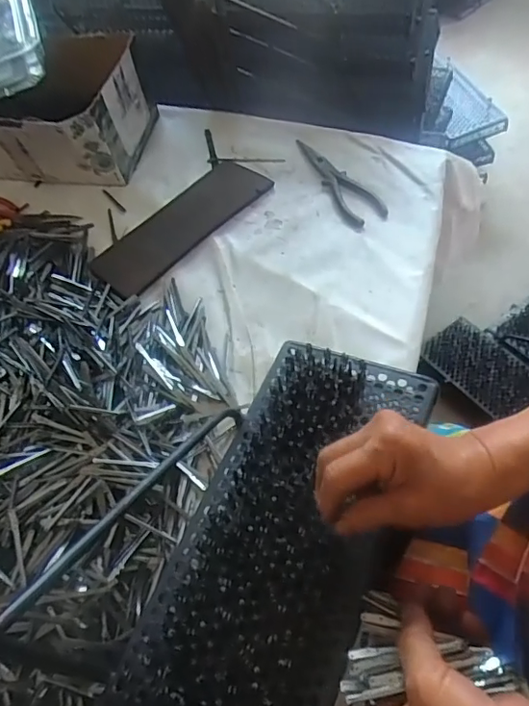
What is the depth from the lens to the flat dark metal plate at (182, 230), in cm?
69.5
